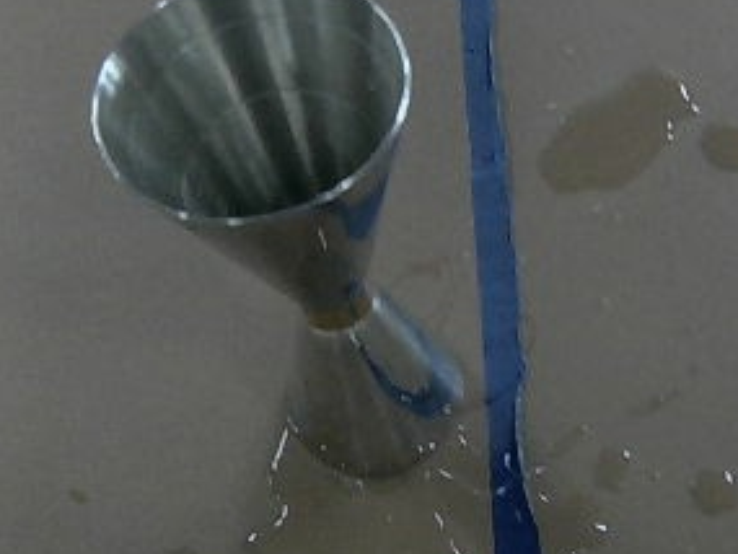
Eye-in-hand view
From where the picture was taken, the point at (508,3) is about 336 millimeters away.
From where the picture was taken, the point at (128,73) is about 193 millimeters away.
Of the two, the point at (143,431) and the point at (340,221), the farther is the point at (143,431).
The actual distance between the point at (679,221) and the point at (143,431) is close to 140 millimeters.
